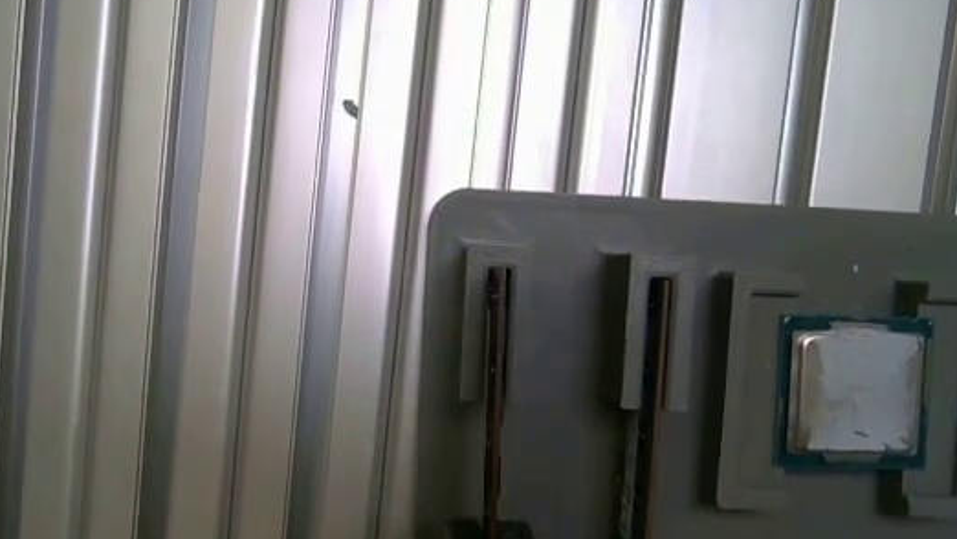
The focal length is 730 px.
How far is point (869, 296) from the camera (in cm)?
18.1
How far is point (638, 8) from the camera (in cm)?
18.5
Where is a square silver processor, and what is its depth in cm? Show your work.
Position in the image: (858, 373)
Edge pixels: (852, 459), (860, 324)
Apparent size = √((860 - 852)² + (459 - 324)²) = 135 px
True size ≈ 3.3 cm
Depth = focal length × true size / apparent size = 730 × 3.3 / 135 = 17.8 cm
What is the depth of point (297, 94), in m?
0.18
